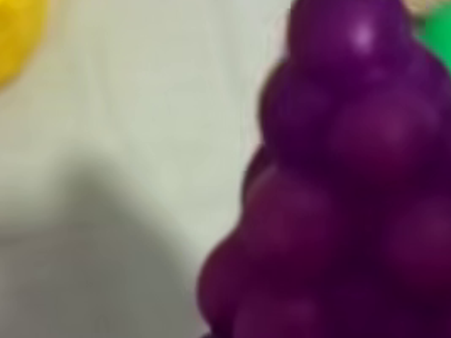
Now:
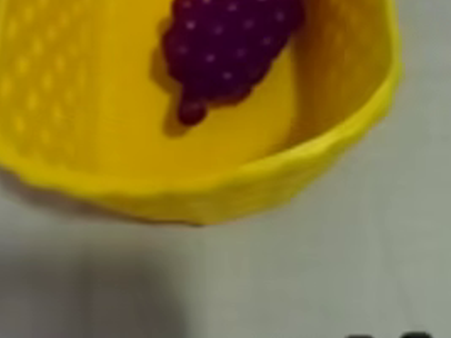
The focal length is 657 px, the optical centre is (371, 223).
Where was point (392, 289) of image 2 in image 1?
[112, 146]
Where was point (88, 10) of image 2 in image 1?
out of view
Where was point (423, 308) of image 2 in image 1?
[143, 160]
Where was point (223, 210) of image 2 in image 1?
out of view
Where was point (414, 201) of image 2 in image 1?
[128, 58]
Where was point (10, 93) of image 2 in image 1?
out of view
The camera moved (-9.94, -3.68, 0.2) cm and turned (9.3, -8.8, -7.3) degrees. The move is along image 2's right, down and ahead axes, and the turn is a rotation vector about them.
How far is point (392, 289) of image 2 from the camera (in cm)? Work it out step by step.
In image 1: (112, 146)
Lens distortion: too large to triangulate
Depth by eye ≈ 36.4 cm
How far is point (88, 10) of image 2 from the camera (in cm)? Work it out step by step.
In image 1: out of view, so can't triangulate
Depth by eye ≈ 36.4 cm
